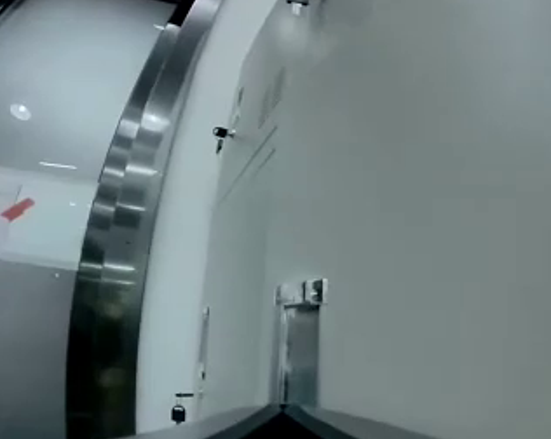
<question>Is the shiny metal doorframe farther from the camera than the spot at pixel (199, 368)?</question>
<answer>yes</answer>
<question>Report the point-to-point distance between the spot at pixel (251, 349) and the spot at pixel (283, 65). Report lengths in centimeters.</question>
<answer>33.3 centimetres</answer>
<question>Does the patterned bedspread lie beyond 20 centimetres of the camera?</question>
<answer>not in view</answer>
